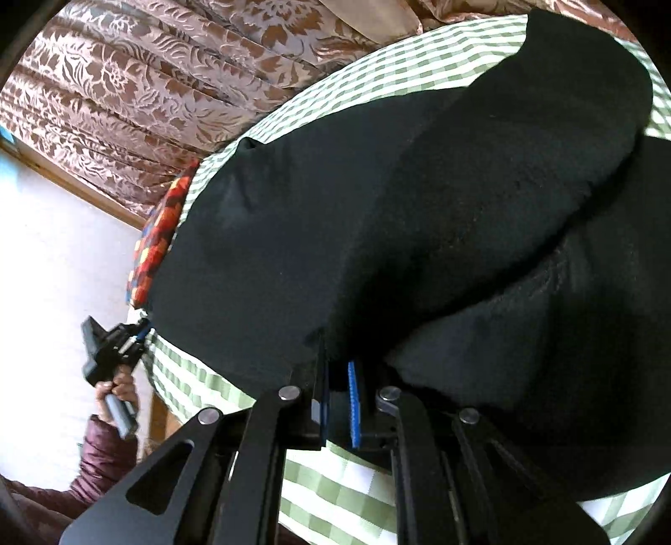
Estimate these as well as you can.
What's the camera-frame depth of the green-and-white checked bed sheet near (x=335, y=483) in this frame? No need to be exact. Maybe 98 millimeters.
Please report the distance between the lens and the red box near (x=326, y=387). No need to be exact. I can't see the red box here.
